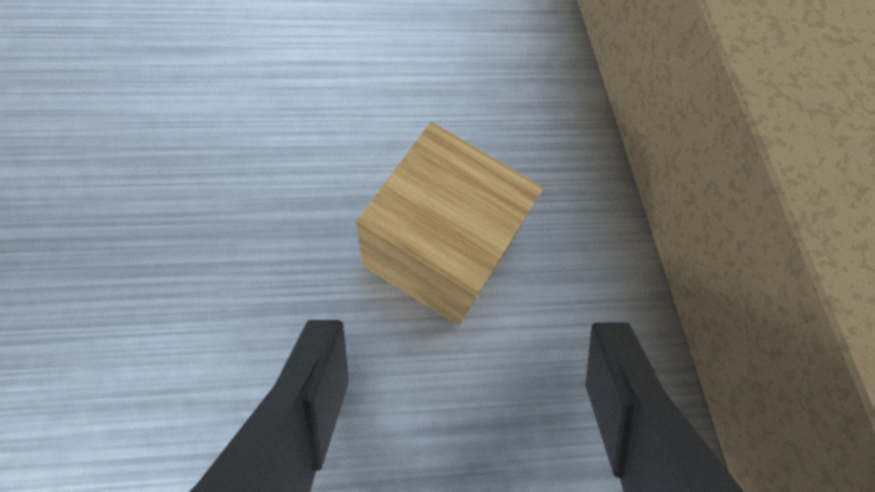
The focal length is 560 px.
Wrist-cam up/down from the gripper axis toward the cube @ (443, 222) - Up.
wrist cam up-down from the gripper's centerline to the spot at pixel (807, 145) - Up 41 mm.
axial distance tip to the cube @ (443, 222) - 9 mm.
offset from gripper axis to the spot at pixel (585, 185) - Right 32 mm, up 21 mm.
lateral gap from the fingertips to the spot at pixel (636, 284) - Right 44 mm.
